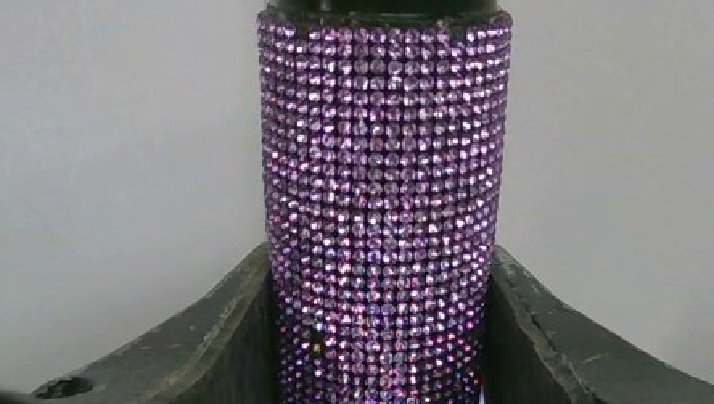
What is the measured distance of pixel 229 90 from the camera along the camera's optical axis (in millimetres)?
773

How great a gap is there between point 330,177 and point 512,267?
40mm

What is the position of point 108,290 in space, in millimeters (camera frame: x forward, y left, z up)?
(727, 256, -91)

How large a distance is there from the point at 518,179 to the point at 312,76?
22.79 inches

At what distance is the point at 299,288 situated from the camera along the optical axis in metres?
0.112

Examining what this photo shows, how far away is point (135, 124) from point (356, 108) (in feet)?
2.090

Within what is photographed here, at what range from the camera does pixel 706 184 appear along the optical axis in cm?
55.0

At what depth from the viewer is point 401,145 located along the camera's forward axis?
0.329 ft

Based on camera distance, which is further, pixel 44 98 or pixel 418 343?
pixel 44 98

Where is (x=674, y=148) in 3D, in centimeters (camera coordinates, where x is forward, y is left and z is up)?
(55.9, -26.2, 4.4)

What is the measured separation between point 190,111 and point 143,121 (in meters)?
0.057

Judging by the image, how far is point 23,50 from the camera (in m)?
0.589

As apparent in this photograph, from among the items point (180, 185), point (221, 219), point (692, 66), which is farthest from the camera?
point (221, 219)

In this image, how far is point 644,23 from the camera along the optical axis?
0.546 meters

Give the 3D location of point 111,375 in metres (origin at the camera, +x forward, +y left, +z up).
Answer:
(0.081, 0.028, -0.020)

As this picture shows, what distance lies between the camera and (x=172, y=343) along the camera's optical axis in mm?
92

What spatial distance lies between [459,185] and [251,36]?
0.706 meters

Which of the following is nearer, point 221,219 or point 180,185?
point 180,185

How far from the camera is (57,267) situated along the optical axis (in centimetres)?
67.4

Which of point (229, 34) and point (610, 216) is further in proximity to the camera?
point (229, 34)

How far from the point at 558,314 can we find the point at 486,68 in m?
0.038

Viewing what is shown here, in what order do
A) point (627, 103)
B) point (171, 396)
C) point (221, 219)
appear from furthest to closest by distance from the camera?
point (221, 219)
point (627, 103)
point (171, 396)

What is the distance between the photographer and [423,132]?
0.100 meters
